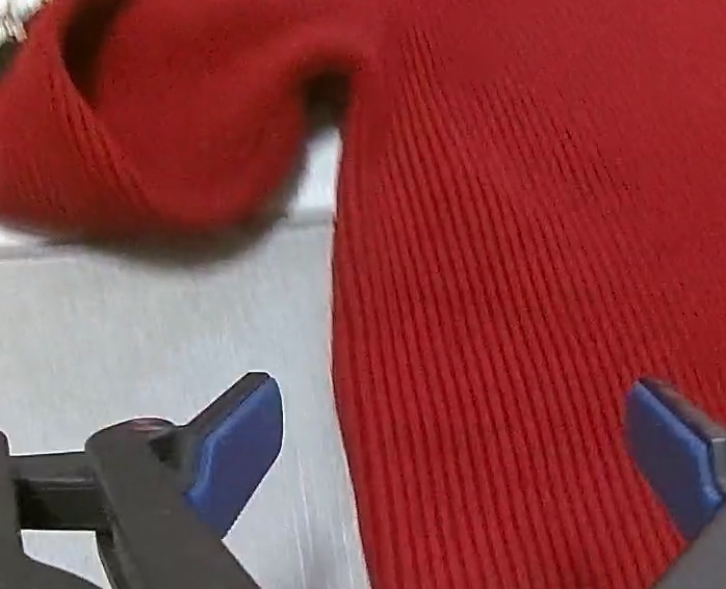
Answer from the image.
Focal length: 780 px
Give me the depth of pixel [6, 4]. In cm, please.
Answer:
roughly 43.7 cm
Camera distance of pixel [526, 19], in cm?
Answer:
roughly 38.0 cm
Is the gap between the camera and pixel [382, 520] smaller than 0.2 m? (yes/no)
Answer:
no
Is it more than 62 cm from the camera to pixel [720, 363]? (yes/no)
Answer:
no
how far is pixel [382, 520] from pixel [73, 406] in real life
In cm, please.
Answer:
roughly 13.1 cm
